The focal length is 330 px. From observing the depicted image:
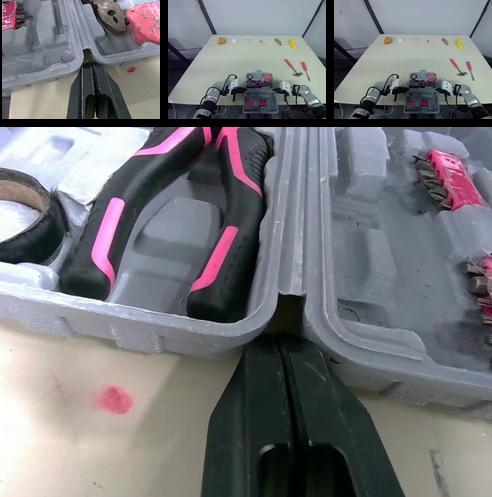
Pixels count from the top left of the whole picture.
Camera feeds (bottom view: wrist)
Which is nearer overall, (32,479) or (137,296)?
(32,479)

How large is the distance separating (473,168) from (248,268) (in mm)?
161

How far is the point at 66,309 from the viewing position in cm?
7.8

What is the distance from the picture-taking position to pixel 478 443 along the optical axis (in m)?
0.096

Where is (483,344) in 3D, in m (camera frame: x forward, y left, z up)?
(0.106, -0.077, -0.010)

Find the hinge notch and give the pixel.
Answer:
(280,311)

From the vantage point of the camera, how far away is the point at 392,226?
5.59 inches

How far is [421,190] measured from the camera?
15.5 cm

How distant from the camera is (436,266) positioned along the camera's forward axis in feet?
0.419

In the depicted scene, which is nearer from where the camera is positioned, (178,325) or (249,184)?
(178,325)

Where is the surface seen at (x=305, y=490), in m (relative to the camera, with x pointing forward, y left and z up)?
(0.060, -0.011, -0.033)

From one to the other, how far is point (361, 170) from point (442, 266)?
0.052 metres

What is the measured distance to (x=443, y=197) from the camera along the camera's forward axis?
0.145 meters

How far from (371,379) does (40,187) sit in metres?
0.115

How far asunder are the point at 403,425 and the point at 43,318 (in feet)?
0.338

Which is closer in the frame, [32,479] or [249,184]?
[32,479]

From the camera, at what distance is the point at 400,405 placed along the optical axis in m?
0.098

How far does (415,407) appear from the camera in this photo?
0.323 feet
